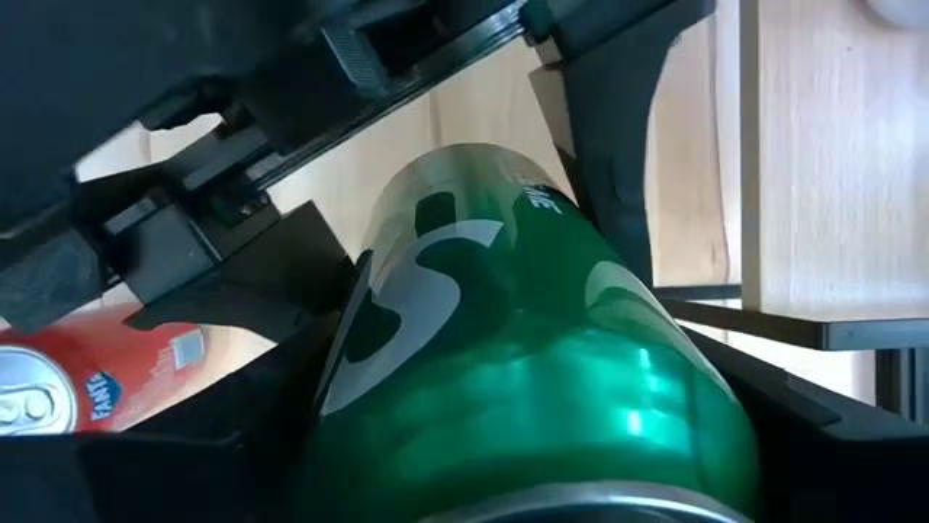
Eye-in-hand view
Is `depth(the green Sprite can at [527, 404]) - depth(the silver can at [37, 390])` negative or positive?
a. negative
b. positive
a. negative
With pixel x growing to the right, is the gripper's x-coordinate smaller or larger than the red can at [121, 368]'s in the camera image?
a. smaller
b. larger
b. larger
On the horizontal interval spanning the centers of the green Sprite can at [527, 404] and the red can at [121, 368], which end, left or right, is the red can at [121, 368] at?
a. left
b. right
a. left
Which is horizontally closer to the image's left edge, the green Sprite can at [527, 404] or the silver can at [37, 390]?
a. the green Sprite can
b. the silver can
b. the silver can
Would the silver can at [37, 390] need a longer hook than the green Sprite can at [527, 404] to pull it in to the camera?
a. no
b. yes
b. yes
